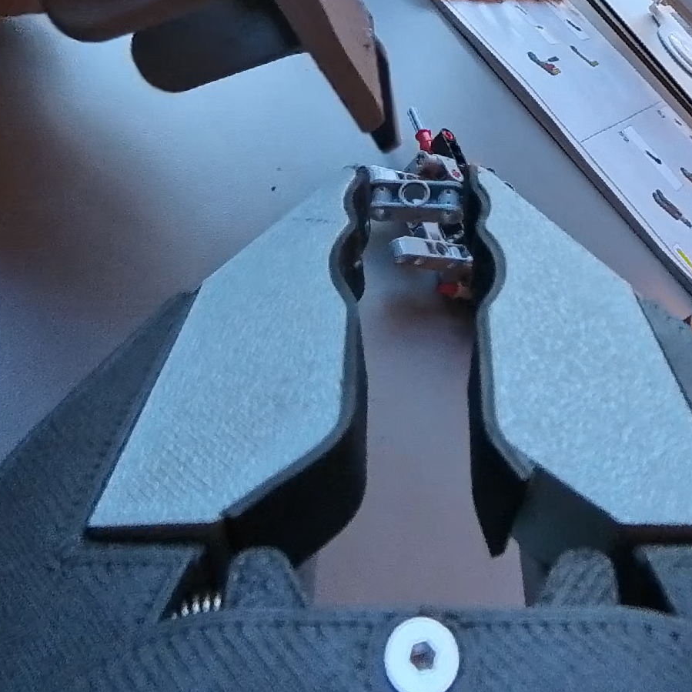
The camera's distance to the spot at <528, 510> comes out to 2.9 inches.
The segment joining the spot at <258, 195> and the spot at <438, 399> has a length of 3.7 inches.
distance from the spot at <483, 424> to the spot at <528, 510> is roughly 0.4 inches
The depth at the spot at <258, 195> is 8.4 inches.
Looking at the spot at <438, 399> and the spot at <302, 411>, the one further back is the spot at <438, 399>.
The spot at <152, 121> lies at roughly 8.1 inches from the camera.
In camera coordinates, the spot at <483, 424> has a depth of 3.0 inches.
